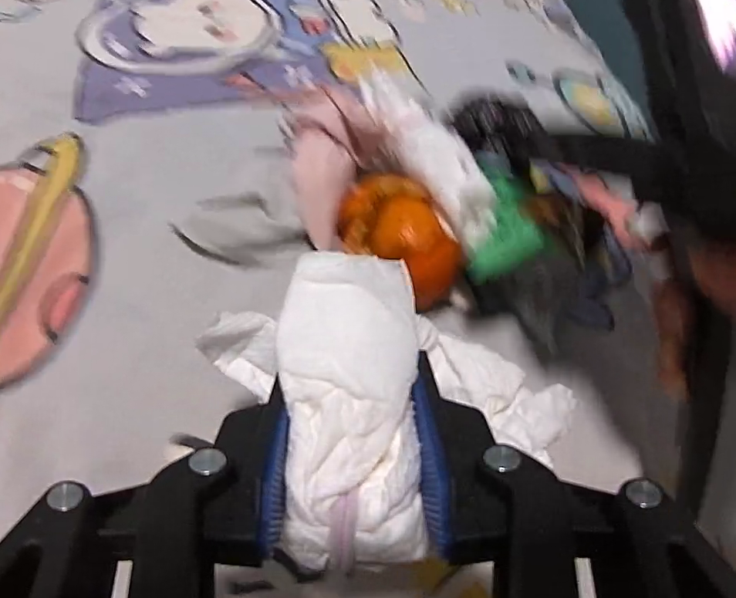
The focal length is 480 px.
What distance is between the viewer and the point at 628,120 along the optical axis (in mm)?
393

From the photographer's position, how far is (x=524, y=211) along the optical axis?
200 millimetres

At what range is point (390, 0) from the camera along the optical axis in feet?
1.32

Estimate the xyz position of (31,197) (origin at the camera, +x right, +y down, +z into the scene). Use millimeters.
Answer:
(-171, -48, 193)

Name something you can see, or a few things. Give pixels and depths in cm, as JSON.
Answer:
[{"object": "flat white tissue", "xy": [497, 402], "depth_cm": 11.8}, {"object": "green wrapper", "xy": [505, 232], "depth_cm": 19.4}, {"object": "orange wrapper", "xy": [402, 232], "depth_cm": 20.2}, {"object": "white padded wad", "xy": [350, 362], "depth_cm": 10.4}, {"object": "cartoon-print bed sheet", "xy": [59, 53], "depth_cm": 26.2}]

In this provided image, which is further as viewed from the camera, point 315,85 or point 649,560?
point 315,85

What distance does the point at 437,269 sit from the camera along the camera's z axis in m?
0.20

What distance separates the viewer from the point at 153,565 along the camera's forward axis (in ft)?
0.17

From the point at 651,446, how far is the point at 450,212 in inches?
6.13

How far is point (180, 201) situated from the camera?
0.704 ft

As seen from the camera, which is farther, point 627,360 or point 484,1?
point 484,1

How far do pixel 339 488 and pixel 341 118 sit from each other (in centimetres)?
19.3

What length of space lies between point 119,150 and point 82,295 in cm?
9.5

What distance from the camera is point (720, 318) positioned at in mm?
126

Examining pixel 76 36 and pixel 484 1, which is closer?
pixel 76 36

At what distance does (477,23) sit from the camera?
419 mm

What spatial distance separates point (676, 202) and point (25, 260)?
0.832ft

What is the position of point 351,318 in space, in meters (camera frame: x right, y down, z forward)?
(-0.004, 0.005, 0.112)
